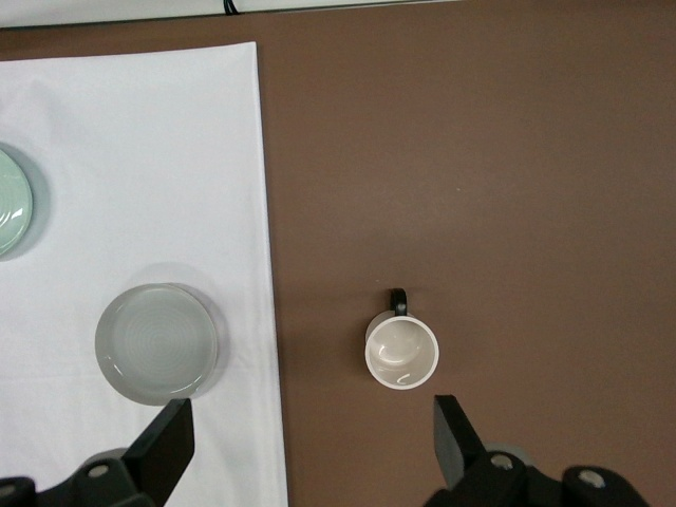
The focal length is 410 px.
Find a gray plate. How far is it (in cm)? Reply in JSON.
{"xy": [156, 342], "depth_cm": 61.2}
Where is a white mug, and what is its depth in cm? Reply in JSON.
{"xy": [401, 352], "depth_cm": 60.1}
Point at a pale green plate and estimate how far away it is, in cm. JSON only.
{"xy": [8, 202], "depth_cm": 60.9}
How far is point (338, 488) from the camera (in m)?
0.62
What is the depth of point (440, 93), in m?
0.59
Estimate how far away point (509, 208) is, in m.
0.59
